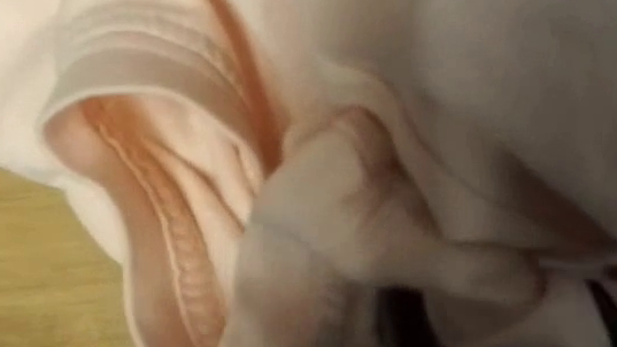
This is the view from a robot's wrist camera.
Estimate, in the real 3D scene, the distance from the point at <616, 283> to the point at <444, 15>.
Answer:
About 54 millimetres.
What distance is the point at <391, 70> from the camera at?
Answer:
About 132 millimetres.
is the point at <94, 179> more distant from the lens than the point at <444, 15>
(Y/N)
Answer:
Y.
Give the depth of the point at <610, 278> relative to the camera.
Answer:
About 138 millimetres.
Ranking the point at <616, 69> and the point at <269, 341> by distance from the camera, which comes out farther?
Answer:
The point at <269, 341>.
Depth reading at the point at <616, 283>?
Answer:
About 138 millimetres.
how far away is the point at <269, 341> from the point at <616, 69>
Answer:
About 75 millimetres.
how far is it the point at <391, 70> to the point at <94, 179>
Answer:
About 83 millimetres.
